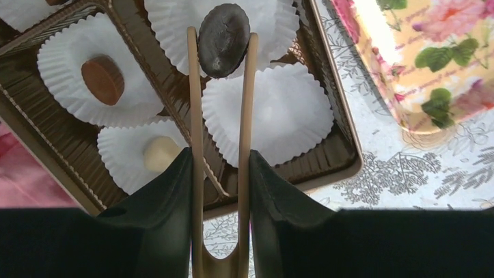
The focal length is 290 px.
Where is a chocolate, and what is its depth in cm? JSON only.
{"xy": [225, 28], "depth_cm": 13.4}
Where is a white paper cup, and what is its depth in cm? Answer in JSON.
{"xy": [90, 39], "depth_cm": 21.1}
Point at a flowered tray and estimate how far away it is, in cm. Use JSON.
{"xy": [434, 38], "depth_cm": 19.0}
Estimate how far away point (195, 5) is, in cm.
19.4
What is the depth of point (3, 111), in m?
0.183
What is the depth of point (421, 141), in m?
0.230
